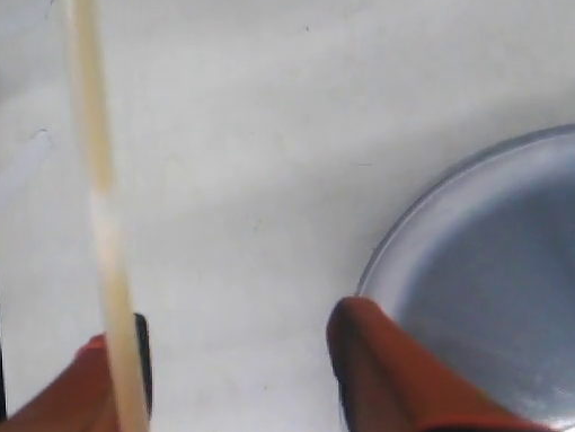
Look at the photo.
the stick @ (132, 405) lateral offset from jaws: 2 cm left.
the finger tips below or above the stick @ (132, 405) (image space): Above.
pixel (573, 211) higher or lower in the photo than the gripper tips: Higher.
